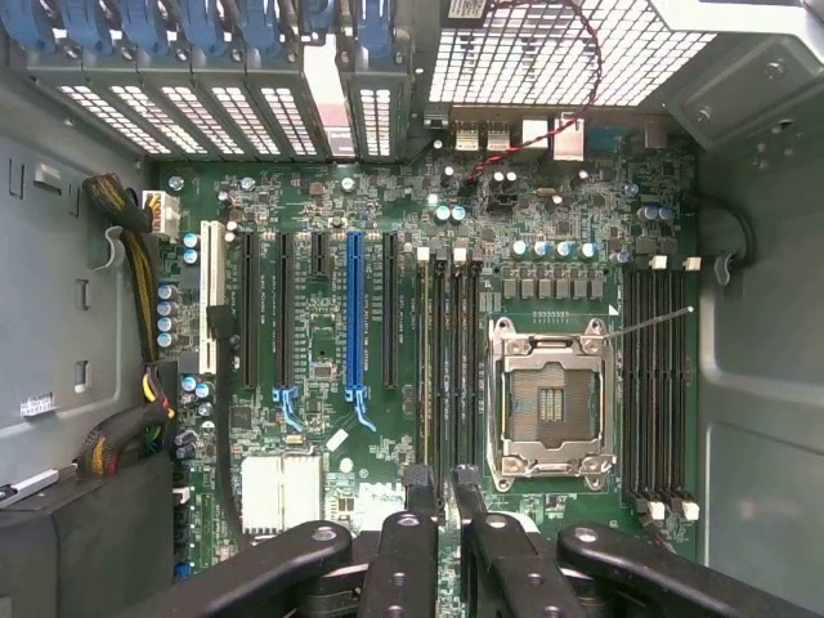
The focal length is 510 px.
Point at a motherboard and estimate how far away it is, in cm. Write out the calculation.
Position in the image: (433, 312)
Opposite edges: (180, 400), (696, 358)
Size in pixels = √((696 - 180)² + (400 - 358)²) = 518 px
Physical size ≈ 30.4 cm
Depth = focal length × physical size / size in pixels = 510 × 30.4 / 518 = 29.9 cm
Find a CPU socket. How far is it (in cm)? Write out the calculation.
Position in the image: (550, 383)
Opposite edges: (550, 335), (550, 477)
Size in pixels = 477 - 335 = 142 px
Physical size ≈ 8.3 cm
Depth = focal length × physical size / size in pixels = 510 × 8.3 / 142 = 29.8 cm
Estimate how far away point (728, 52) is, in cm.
20.3
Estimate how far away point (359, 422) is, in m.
0.30
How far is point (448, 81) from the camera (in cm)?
24.2
